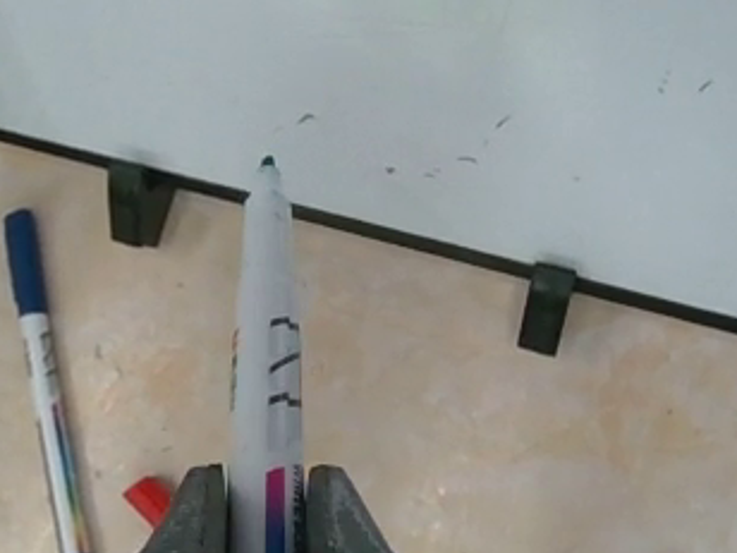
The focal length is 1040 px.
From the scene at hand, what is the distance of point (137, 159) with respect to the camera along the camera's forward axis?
1.213ft

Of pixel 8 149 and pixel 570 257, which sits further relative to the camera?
pixel 8 149

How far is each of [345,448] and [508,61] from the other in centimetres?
14.3

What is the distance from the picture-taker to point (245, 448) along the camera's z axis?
135mm

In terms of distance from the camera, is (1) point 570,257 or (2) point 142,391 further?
(2) point 142,391

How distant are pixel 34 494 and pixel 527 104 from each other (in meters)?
0.230

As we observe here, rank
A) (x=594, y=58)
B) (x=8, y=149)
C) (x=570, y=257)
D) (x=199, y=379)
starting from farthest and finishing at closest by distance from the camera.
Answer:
(x=8, y=149), (x=199, y=379), (x=570, y=257), (x=594, y=58)

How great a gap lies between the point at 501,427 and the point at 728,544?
8.0 cm

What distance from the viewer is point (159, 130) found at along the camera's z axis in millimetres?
359

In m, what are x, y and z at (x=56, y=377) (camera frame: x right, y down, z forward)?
(-0.119, 0.038, 0.384)

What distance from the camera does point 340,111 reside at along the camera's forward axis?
0.328 meters

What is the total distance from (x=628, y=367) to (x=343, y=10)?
0.147 meters

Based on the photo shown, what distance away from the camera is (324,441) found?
36.2cm

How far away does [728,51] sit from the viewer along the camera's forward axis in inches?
10.81

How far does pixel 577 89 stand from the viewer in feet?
0.970

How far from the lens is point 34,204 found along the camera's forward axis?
0.406m

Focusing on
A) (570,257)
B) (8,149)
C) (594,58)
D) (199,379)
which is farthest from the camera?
(8,149)

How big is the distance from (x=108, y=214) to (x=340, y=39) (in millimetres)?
133

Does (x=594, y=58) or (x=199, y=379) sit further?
(x=199, y=379)

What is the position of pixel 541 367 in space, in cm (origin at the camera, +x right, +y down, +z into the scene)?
(5.8, 3.1, 35.2)

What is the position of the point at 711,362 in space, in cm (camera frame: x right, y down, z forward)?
(11.1, 2.8, 34.1)

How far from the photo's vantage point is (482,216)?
0.328m

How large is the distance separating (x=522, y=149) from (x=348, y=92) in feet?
0.185
